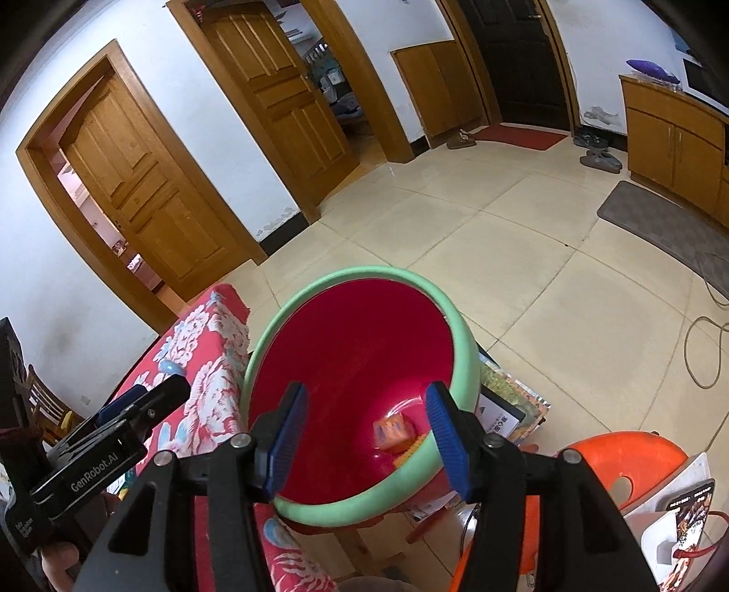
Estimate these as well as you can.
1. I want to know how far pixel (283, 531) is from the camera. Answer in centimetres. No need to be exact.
14
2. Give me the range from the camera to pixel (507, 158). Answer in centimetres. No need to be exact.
139
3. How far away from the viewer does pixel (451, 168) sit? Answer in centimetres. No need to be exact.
157
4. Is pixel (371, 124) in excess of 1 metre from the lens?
yes
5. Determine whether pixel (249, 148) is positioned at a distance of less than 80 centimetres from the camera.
no
